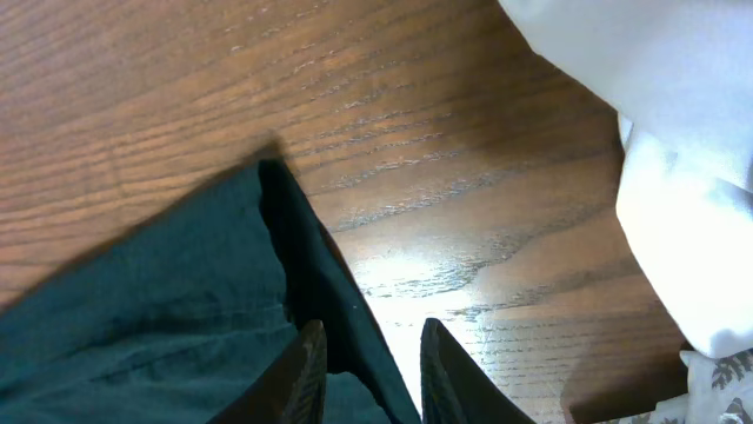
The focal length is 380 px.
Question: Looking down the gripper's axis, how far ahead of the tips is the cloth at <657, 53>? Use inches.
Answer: 1.1 in.

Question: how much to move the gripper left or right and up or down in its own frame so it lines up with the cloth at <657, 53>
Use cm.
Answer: 6.9 cm right and 6.7 cm up.

